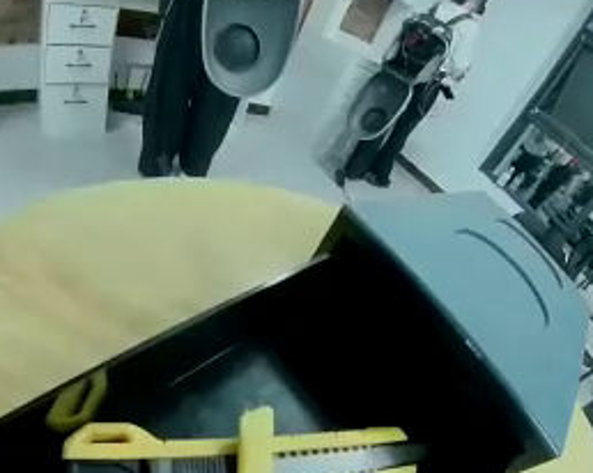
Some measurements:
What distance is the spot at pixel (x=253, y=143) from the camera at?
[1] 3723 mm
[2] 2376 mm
[2]
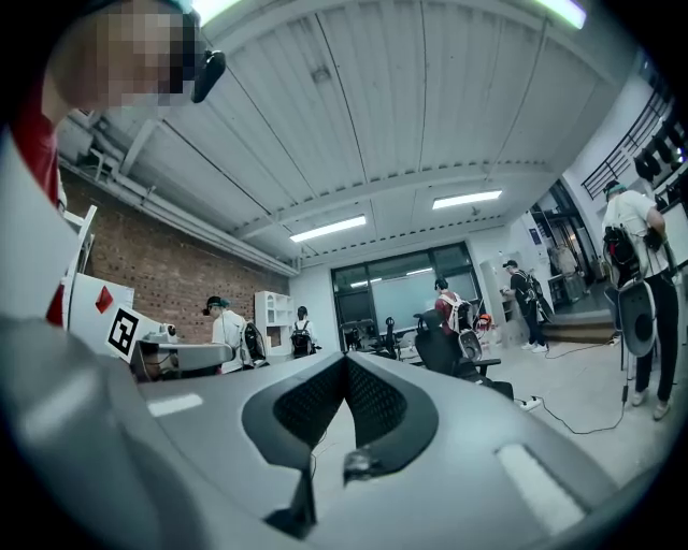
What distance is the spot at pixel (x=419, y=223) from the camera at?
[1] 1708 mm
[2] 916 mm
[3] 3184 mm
[3]
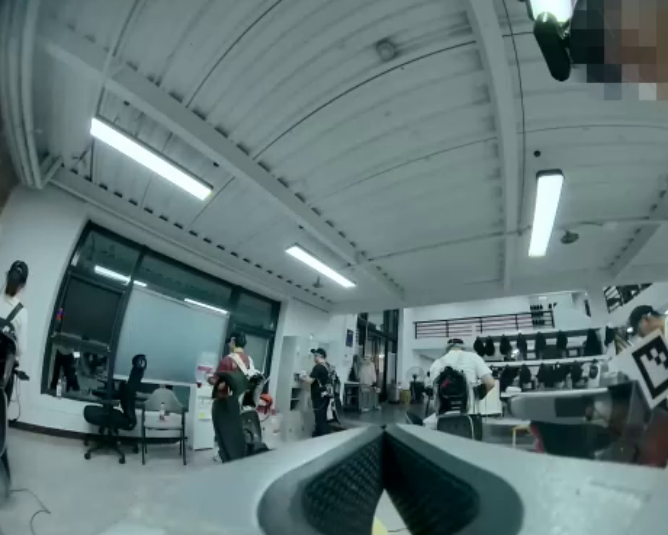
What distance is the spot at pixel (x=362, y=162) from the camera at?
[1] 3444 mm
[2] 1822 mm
[2]
